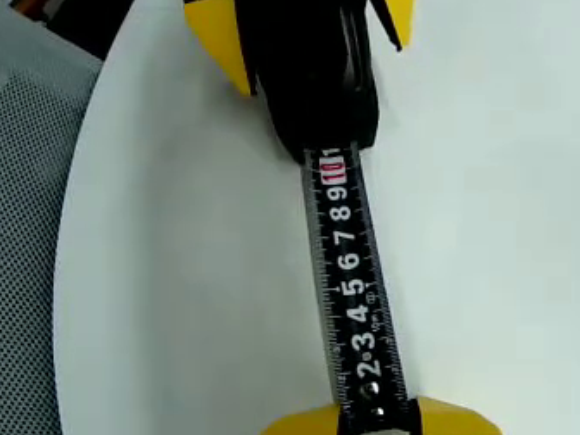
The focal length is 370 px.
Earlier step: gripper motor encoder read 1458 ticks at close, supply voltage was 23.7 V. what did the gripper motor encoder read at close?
The gripper motor encoder read 1458 ticks at close.
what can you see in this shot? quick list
A black tape measure partly pulled out, yellow and black gripper-like parts, a white tabletop, and grey mesh material at the left.
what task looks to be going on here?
It looks like a tape measure is being held with its tape pulled out.
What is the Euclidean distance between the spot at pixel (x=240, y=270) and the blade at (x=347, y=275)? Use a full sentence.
The distance of the spot at pixel (x=240, y=270) from the blade at (x=347, y=275) is about 5.0 centimetres.
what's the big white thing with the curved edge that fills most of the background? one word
Table
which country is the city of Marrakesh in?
Morocco
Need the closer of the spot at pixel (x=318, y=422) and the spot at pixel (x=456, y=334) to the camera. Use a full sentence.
Comparing the spot at pixel (x=318, y=422) with the spot at pixel (x=456, y=334), the nearer to the camera is the spot at pixel (x=318, y=422).
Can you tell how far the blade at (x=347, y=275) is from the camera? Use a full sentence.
The scene depth at the blade at (x=347, y=275) is 12.9 centimetres.
